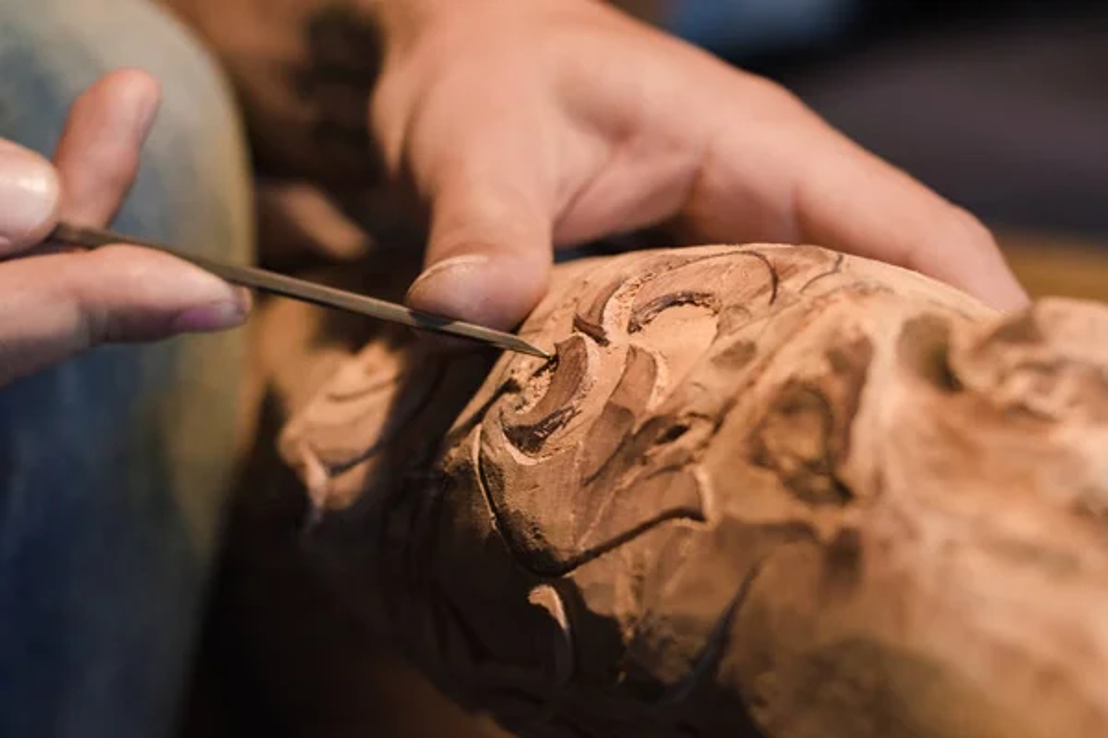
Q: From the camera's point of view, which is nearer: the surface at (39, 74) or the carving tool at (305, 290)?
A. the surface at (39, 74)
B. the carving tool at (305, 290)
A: B
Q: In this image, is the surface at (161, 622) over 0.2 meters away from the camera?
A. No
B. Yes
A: B
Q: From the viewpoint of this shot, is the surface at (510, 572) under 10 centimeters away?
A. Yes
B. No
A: B
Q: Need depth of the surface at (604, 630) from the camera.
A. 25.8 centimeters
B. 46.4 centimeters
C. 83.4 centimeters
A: A
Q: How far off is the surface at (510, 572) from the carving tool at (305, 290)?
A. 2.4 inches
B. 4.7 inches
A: A
